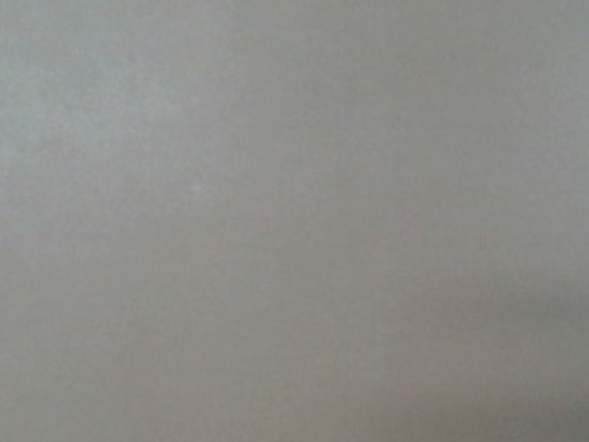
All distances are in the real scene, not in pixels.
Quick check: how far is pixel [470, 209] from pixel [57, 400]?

342 millimeters

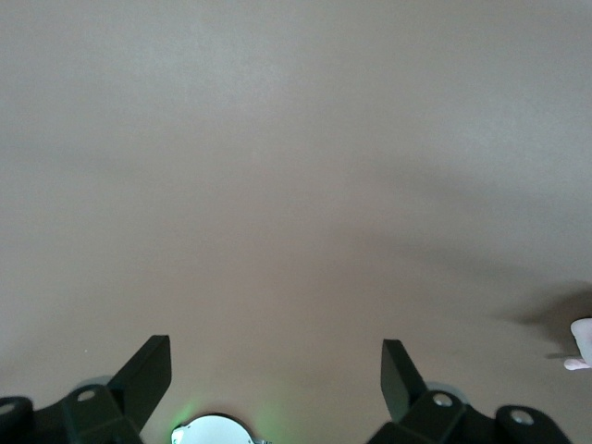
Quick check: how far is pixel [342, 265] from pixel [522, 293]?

290 millimeters

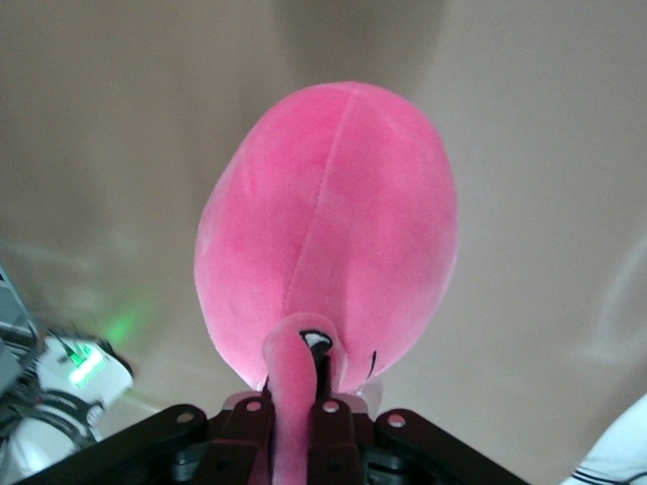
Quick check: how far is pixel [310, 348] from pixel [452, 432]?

724 millimeters

